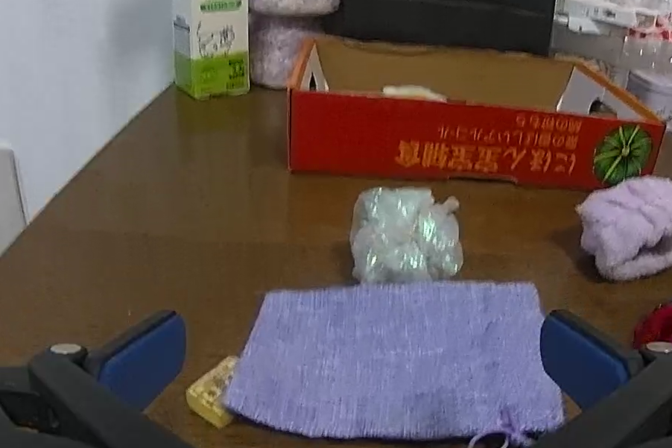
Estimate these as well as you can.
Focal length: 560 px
Question: Where along the depth axis is the brown wooden table at pixel (188, 218), counting from the camera?
Answer: about 374 millimeters

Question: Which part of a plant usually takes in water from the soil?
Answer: The roots

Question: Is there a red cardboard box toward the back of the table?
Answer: Yes

Question: Would you mind estimating how wide the iridescent crumpled packet at pixel (406, 233) is?
Answer: about 59 millimeters

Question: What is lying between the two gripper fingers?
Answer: A purple cloth pouch

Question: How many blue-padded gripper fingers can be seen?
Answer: Two

